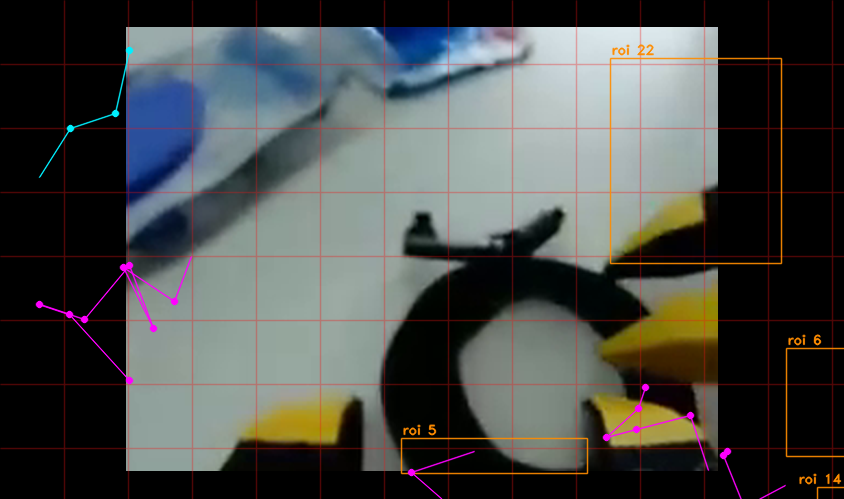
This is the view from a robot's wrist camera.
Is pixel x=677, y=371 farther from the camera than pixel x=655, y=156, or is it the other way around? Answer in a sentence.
Of pixel x=677, y=371 and pixel x=655, y=156, the more distant from the viewpoint is pixel x=655, y=156.

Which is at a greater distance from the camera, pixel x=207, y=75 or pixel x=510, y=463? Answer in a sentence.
Of the two, pixel x=207, y=75 and pixel x=510, y=463, the farther is pixel x=207, y=75.

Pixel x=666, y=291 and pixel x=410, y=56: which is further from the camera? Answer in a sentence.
Of pixel x=666, y=291 and pixel x=410, y=56, the more remote from the camera is pixel x=410, y=56.

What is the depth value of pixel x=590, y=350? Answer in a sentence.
Pixel x=590, y=350 is at a depth of 158 mm.

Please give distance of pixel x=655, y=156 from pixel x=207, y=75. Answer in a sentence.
The estimated distance from pixel x=207, y=75 to pixel x=655, y=156 is 253 mm.

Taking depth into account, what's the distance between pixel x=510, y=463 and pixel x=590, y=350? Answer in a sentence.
Pixel x=510, y=463 and pixel x=590, y=350 sit about 58 mm from each other.

